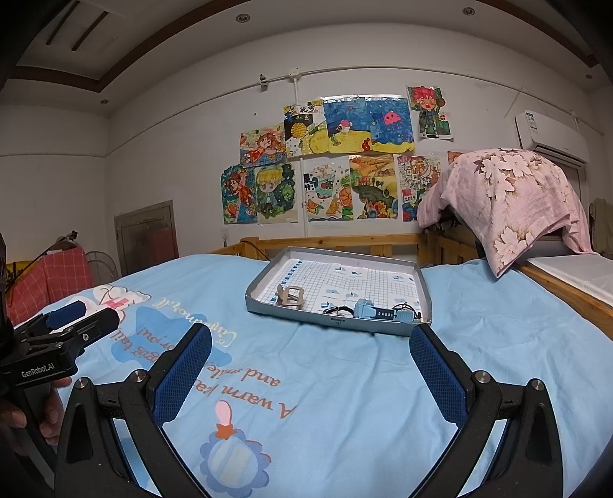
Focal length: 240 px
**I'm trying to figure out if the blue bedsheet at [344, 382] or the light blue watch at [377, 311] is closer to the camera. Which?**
The blue bedsheet.

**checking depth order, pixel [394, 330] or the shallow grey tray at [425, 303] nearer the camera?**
Pixel [394, 330].

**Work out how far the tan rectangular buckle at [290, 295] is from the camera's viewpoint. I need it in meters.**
0.447m.

